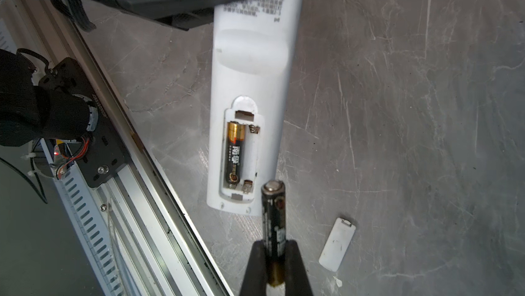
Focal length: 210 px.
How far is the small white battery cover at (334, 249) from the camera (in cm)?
25.5
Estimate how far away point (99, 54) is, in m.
0.344
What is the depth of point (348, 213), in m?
0.267
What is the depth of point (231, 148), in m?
0.139
